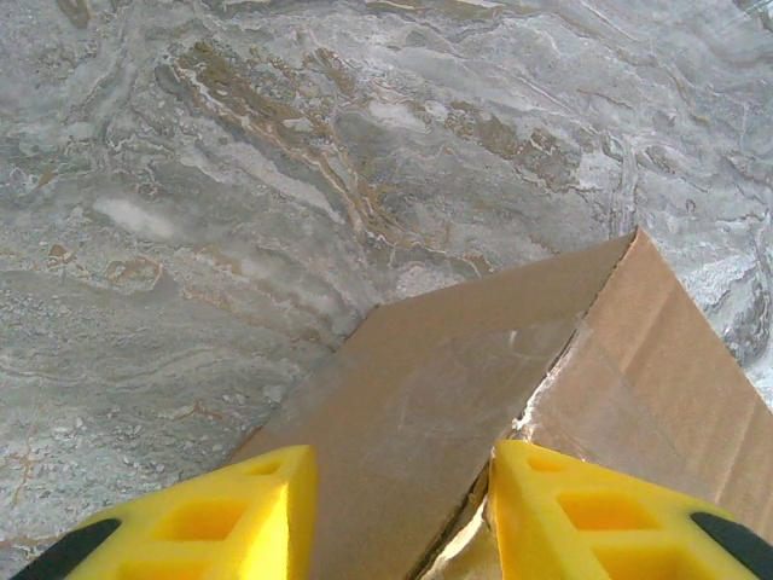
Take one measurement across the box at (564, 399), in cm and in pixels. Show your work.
Actual span ≈ 18.7 cm
Edges: (253, 433), (747, 380)
Span in the image = √((747 − 253)² + (433 − 380)²) = 497 px
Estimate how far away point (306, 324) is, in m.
0.246
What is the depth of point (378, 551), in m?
0.089
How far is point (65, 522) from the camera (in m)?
0.189
